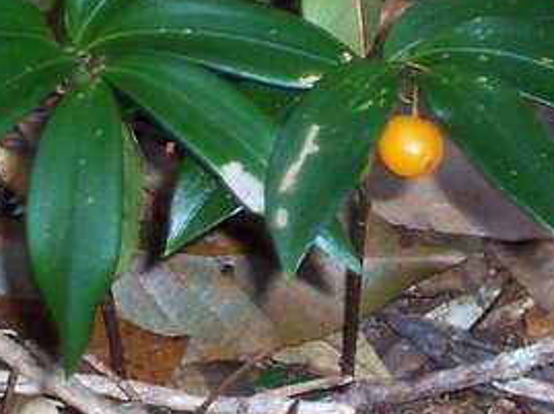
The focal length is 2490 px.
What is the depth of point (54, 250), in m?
0.475
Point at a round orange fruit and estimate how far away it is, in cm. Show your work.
Pixel: (410, 145)
Opposite edges: (379, 139), (441, 153)
Size in the image = √((441 - 379)² + (153 - 139)²) = 64 px
True size ≈ 1.3 cm
Depth = focal length · true size / size in the image = 2490 · 1.3 / 64 = 50.6 cm
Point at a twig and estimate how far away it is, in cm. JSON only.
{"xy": [147, 392], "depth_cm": 60.6}
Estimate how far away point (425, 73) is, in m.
0.500
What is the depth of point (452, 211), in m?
0.639
